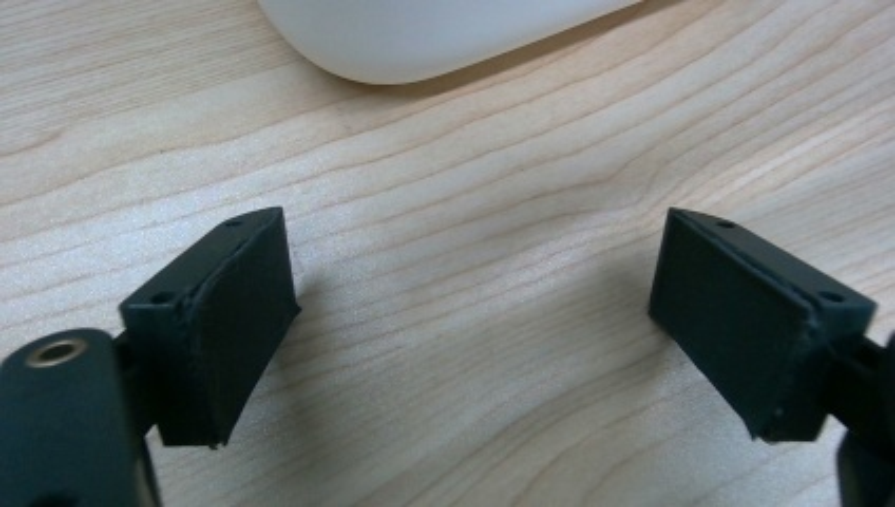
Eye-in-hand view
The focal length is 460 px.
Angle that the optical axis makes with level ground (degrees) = 66
